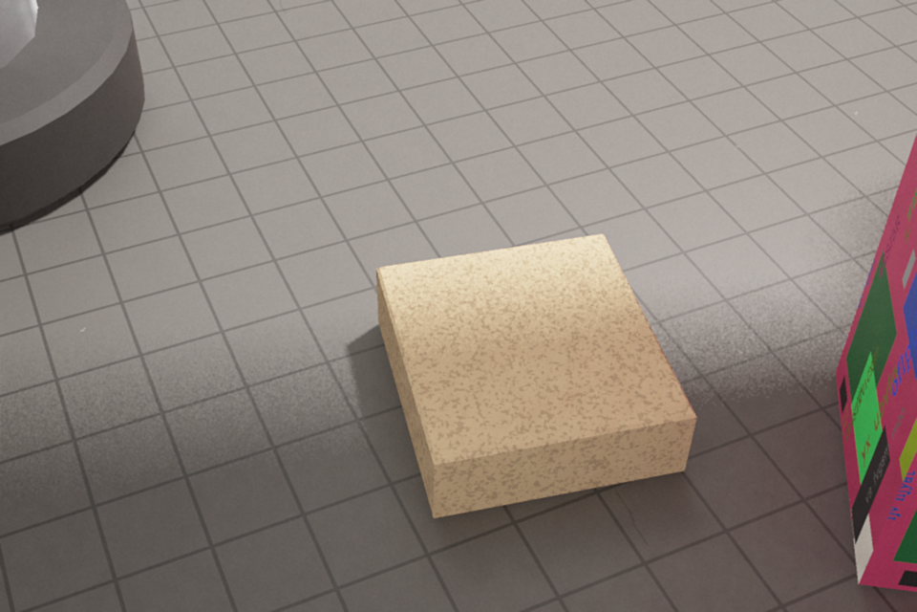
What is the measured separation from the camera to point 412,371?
0.303 metres

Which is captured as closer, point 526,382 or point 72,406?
point 526,382

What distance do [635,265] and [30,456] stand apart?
0.594ft

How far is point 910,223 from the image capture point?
275 millimetres

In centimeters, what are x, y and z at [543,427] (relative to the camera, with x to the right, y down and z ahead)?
(2.1, 2.9, 29.0)

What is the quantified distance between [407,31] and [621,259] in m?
0.148

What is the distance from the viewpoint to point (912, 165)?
279mm

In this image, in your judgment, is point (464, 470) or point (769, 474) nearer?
point (464, 470)

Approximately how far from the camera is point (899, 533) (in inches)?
10.63

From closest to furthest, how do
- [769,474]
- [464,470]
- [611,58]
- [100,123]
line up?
[464,470]
[769,474]
[100,123]
[611,58]

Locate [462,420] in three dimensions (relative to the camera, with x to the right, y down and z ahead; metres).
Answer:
(0.001, 0.028, 0.292)

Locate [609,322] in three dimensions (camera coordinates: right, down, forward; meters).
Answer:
(0.040, 0.004, 0.317)

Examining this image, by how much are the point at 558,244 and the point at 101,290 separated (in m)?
0.135

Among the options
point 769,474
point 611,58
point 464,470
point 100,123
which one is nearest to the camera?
point 464,470

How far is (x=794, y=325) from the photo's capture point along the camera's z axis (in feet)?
1.146

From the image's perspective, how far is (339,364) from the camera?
1.099 feet

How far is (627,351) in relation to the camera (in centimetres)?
30.9

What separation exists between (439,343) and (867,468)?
0.358ft

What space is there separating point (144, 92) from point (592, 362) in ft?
0.695

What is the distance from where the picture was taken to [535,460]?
0.291 meters

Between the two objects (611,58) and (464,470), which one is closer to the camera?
(464,470)

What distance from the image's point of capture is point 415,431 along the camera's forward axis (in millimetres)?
306

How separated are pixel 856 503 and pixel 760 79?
0.198 m
